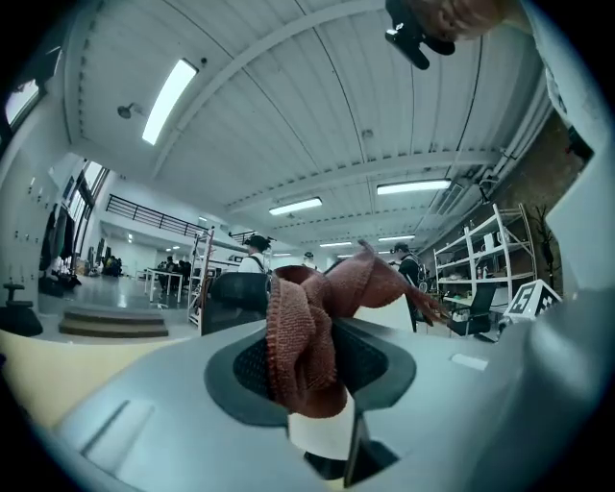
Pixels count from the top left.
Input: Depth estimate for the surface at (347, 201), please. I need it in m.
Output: 3.173 meters
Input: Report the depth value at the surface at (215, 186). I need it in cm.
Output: 266.2 centimeters
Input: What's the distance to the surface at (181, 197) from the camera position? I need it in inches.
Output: 101.3 inches
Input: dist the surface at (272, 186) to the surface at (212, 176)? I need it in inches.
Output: 46.9 inches
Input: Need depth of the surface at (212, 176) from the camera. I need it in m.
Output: 2.332 meters
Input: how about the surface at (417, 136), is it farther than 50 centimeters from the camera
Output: yes
